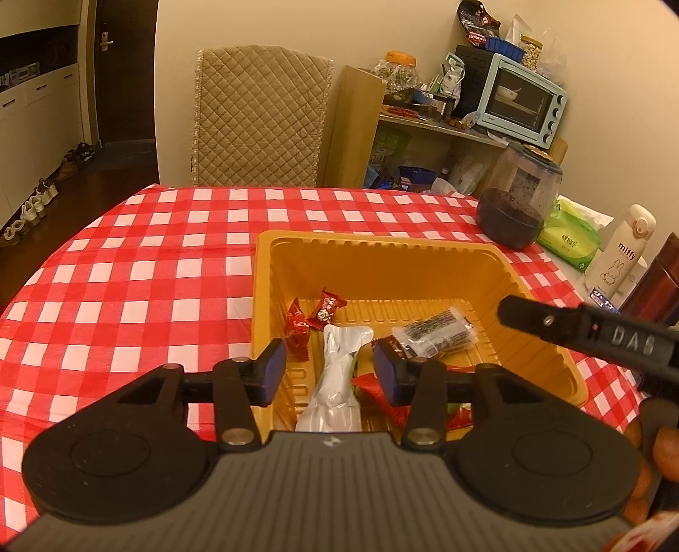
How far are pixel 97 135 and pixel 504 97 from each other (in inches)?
122.48

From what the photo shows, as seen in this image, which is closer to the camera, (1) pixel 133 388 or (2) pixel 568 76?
(1) pixel 133 388

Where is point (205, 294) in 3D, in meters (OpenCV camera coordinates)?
(-0.124, 0.026, 0.296)

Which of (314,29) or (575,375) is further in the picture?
(314,29)

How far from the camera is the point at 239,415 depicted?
67 millimetres

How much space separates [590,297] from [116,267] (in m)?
0.65

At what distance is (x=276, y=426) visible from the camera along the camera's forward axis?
15.9 cm

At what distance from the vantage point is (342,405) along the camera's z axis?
206 mm

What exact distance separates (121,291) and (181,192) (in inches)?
8.04

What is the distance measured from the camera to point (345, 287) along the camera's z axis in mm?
319

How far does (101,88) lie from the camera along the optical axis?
6.248 feet

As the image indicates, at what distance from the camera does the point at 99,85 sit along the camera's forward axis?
1.87 metres

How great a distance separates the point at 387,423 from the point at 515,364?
0.15 m

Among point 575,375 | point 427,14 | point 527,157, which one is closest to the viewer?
point 575,375

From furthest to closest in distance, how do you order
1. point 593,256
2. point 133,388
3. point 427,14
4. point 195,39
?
point 427,14, point 195,39, point 593,256, point 133,388

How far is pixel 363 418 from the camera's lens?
223 millimetres

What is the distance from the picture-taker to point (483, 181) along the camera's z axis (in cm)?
115.4

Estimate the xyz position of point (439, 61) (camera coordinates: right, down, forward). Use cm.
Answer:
(44.4, -85.0, 104.9)

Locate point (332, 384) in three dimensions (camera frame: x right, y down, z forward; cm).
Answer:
(0.1, 8.5, 22.1)

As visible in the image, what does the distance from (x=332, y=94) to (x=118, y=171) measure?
1.84m

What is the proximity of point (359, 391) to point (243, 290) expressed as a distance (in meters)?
0.15

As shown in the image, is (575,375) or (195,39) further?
(195,39)

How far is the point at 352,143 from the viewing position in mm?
1001
